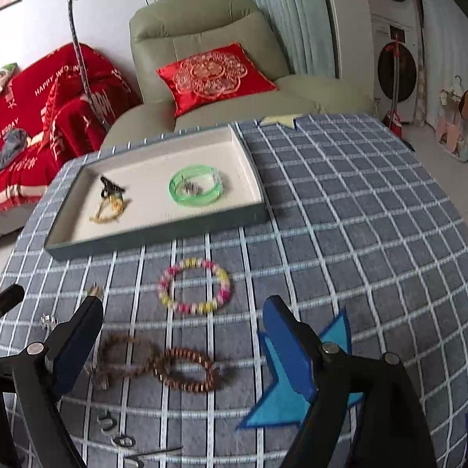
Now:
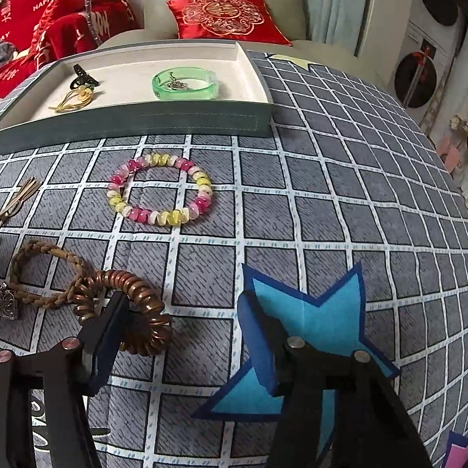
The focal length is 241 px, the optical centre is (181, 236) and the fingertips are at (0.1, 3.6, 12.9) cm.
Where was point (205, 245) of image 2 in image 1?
[230, 322]
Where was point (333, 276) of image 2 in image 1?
[323, 324]
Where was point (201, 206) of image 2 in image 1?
[224, 296]
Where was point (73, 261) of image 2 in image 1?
[144, 344]
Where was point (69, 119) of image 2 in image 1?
[114, 238]
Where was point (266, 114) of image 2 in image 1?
[262, 206]
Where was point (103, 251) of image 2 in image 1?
[164, 335]
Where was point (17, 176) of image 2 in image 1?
[80, 282]
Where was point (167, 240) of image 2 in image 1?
[205, 322]
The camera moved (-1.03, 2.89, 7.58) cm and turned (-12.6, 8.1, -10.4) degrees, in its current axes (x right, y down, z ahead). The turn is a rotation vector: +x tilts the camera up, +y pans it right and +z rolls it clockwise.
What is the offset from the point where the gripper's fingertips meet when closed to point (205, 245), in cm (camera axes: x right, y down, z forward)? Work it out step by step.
Same point in image 1: (230, 322)
Lens distortion: too large to triangulate
Estimated depth ≈ 14.2 cm
Right of the camera = (x − centre x) × depth ÷ focal length = (205 − 181) × 14.2 ÷ 241 = 1.4 cm
Down from the camera = (y − centre y) × depth ÷ focal length = (245 − 236) × 14.2 ÷ 241 = 0.5 cm
Offset = (right, down, depth) − fingertips = (1.4, 0.5, 14.2) − (0.1, 3.6, 12.9) = (1.3, -3.1, 1.3) cm
Between the fingers? no
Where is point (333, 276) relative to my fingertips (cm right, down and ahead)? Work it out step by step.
Same point in image 1: (323, 324)
Lens distortion: noticeable, but triangulation still works here
Without the rotation = (323, 324) rotated by (12.6, -8.1, 10.4) degrees = (263, 282)
Parallax in x = 263 − 333 = -70 px
Pixels from centre = 263 − 181 = 82 px
Depth = (focal length × move right − pixels from centre × move ahead) ÷ parallax = (241 × (-1.03) − 82 × 7.58) ÷ (-70) = (-248.23 − 621.56) ÷ (-70) = -869.79 ÷ (-70) = 12.4 cm
Right of the camera ≈ 9.3 cm
Down from the camera ≈ 2.5 cm
Offset = (right, down, depth) − fingertips = (9.3, 2.5, 12.4) − (0.1, 3.6, 12.9) = (9.2, -1.1, -0.5) cm
Between the fingers? no
